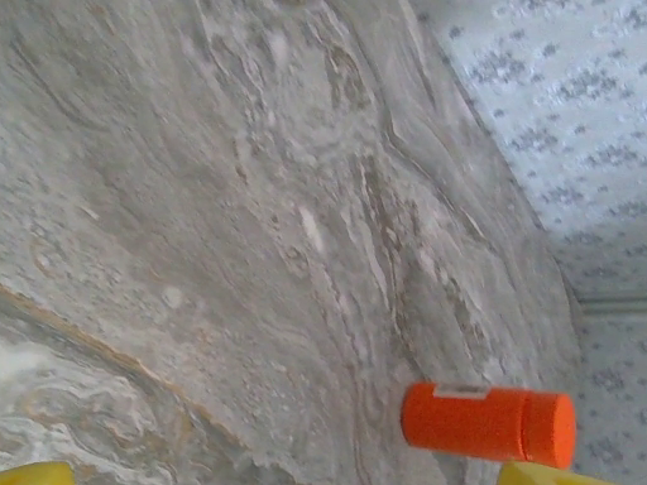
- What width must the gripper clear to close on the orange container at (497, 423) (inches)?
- 1.9 in
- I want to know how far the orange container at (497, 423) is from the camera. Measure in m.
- 0.334 m
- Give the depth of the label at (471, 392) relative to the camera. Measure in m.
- 0.360 m
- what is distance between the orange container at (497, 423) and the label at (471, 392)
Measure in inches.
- 1.2 in
